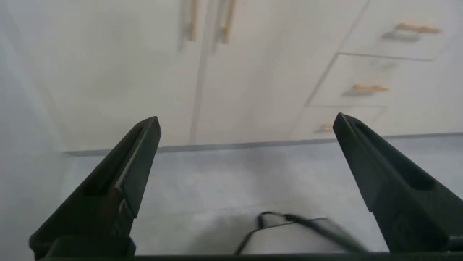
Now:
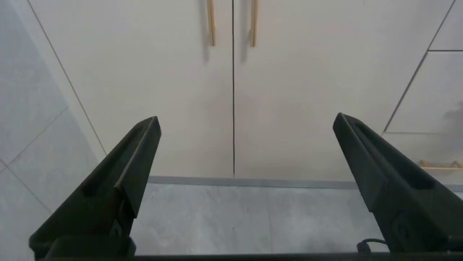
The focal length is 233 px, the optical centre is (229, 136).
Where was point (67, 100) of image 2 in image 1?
[20, 80]
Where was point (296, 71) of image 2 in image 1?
[253, 62]
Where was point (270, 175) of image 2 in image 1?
[221, 140]
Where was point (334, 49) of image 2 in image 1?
[282, 48]
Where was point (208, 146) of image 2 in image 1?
[172, 120]
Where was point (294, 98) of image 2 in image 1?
[248, 82]
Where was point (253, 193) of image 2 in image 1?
[205, 155]
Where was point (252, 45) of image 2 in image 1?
[224, 42]
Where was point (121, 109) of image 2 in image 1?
[87, 89]
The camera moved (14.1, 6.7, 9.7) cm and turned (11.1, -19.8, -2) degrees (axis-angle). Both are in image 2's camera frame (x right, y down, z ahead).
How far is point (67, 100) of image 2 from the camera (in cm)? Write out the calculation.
Match in image 1: (20, 80)
Lens distortion: too large to triangulate
Depth by eye ≈ 59.3 cm
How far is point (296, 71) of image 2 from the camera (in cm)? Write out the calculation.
Match in image 1: (253, 62)
Lens distortion: small
Corrected for the turn = (253, 62) rotated by (-11.1, 19.8, 2) degrees = (340, 107)
Parallax in x = 340 - 296 = 44 px
Pixels from centre = 340 - 229 = 111 px
Depth = (focal length × move right - pixels from centre × move ahead) / parallax = (233 × 14.1 - 111 × 9.7) / 44 = (3285.3 - 1076.7) / 44 = 2208.6 / 44 = 50.2 cm
